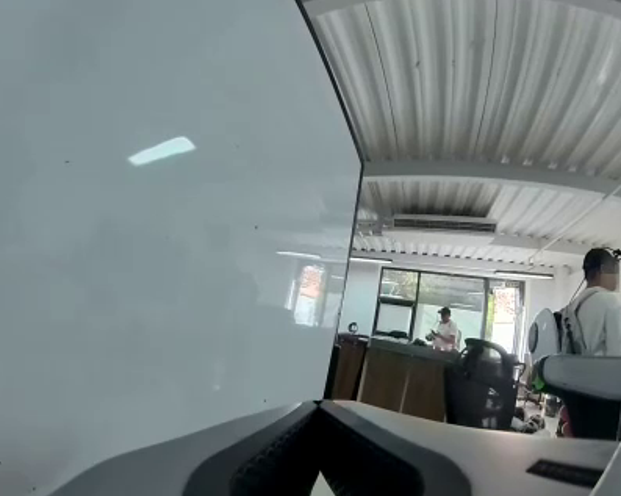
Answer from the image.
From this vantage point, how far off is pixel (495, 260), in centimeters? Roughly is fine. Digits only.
391
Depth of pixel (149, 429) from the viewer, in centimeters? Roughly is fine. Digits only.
14
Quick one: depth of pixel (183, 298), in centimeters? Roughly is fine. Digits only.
19
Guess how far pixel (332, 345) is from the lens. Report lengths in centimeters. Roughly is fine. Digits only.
59
